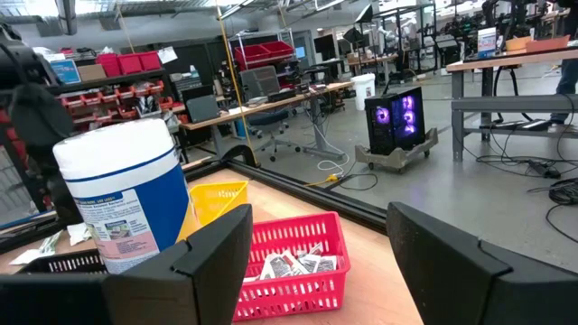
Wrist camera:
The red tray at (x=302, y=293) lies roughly 23 cm from the fingertips.
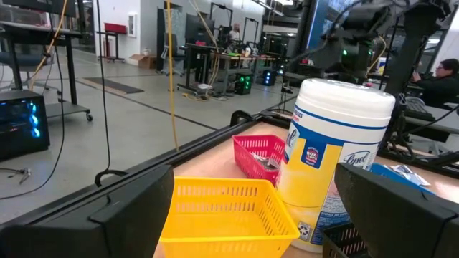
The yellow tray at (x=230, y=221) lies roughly 25 cm from the fingertips.
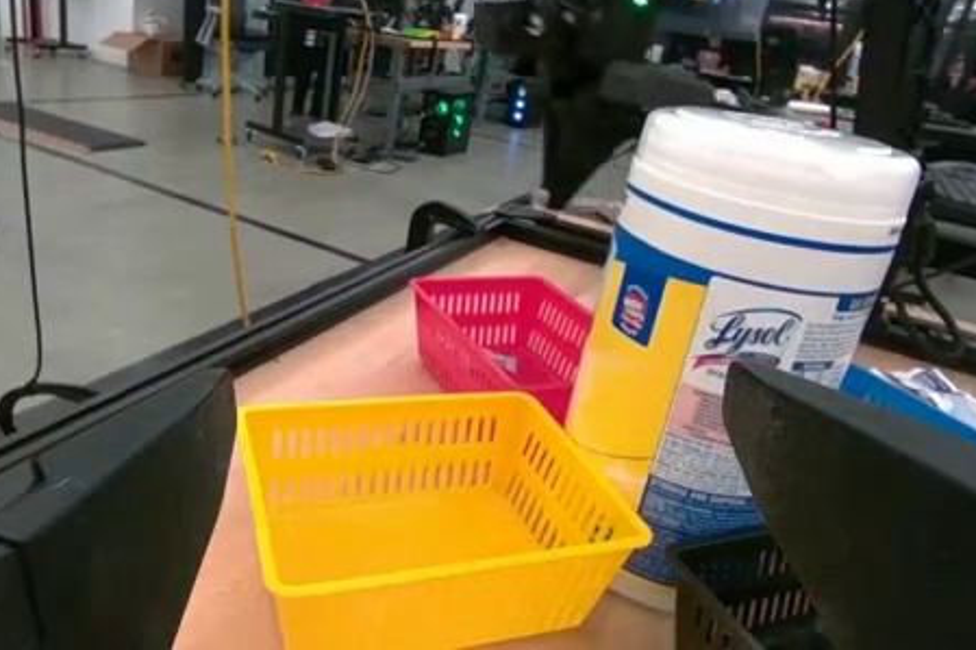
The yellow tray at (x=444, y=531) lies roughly 25 cm from the fingertips.
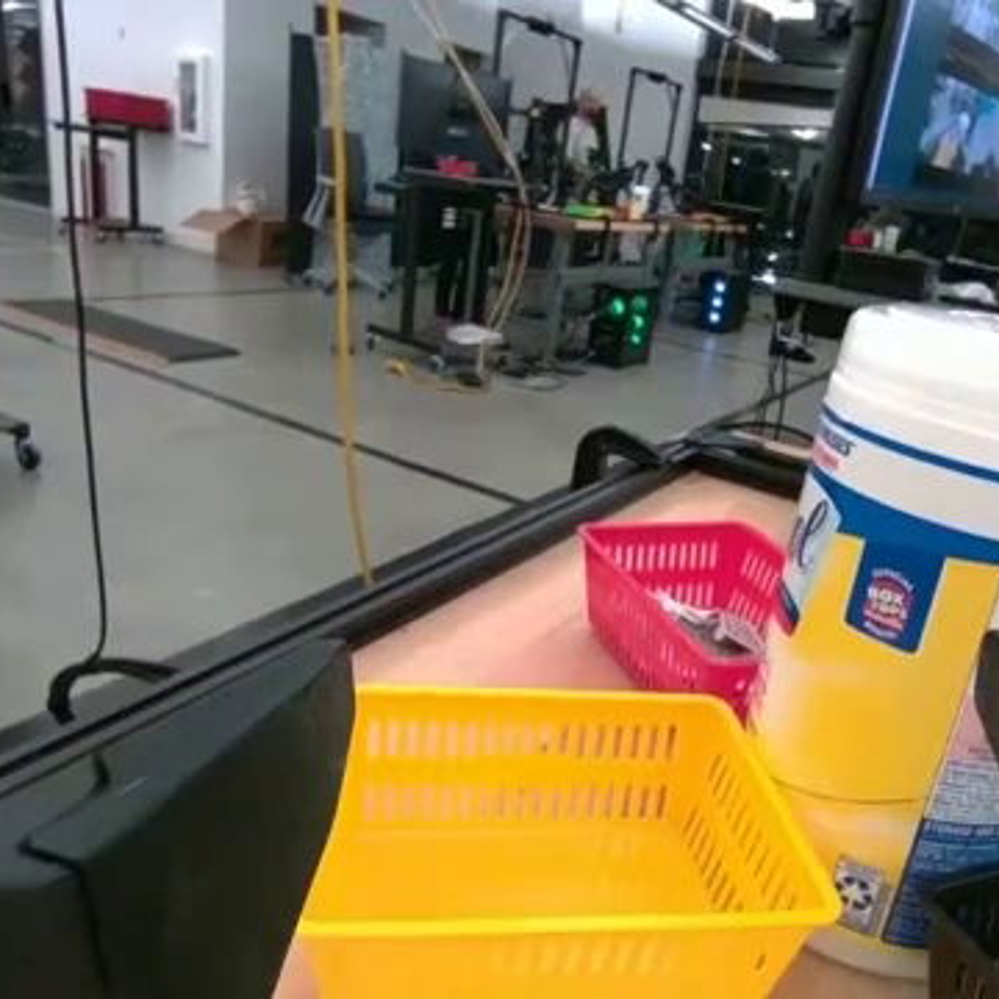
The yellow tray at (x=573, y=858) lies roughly 24 cm from the fingertips.
